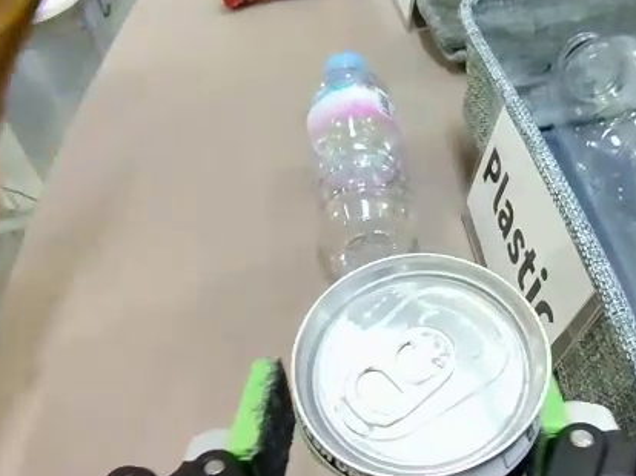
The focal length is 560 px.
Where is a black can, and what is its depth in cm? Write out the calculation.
Position in the image: (418, 376)
Edges: (295, 408), (539, 408)
Size in the image = 539 - 295 = 244 px
True size ~ 4.9 cm
Depth = focal length * true size / size in the image = 560 * 4.9 / 244 = 11.2 cm
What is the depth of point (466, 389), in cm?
10.8
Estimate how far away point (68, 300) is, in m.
0.295
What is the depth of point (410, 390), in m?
0.109
